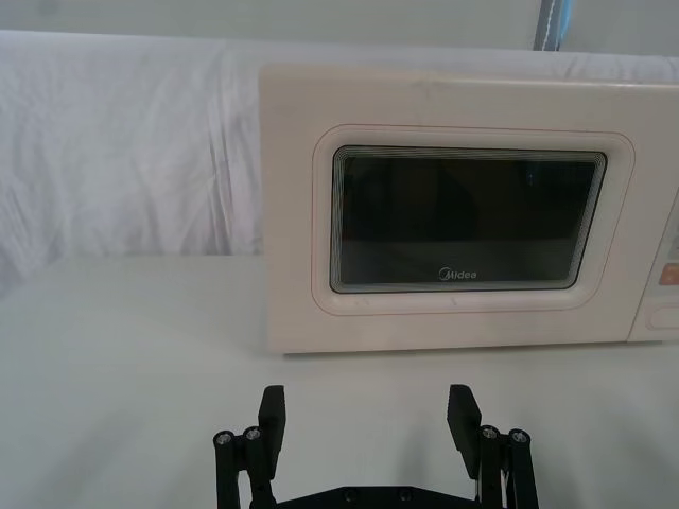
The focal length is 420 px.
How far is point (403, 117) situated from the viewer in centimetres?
30.6

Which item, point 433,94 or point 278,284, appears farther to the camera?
point 278,284

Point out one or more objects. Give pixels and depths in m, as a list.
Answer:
- door [288, 266]: 0.342 m

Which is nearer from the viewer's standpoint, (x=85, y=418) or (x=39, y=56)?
(x=85, y=418)

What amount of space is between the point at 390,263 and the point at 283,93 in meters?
0.16

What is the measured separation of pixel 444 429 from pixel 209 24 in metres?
0.83

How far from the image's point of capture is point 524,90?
31.0 cm

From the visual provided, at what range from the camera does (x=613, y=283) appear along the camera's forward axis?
1.274 feet

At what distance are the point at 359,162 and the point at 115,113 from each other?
472mm

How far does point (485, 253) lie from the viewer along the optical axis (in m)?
0.37

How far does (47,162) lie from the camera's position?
62.5cm

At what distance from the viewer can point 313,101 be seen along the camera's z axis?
294mm

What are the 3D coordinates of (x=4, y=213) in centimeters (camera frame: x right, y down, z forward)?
(-52.4, -6.5, 64.6)

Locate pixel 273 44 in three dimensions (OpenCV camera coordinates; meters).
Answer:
(-0.102, -0.311, 0.614)

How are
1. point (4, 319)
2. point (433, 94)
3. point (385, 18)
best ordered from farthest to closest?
point (385, 18) > point (4, 319) > point (433, 94)

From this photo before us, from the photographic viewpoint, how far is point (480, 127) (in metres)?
0.32

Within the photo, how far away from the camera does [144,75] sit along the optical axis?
597mm

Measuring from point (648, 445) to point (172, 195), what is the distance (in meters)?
0.65
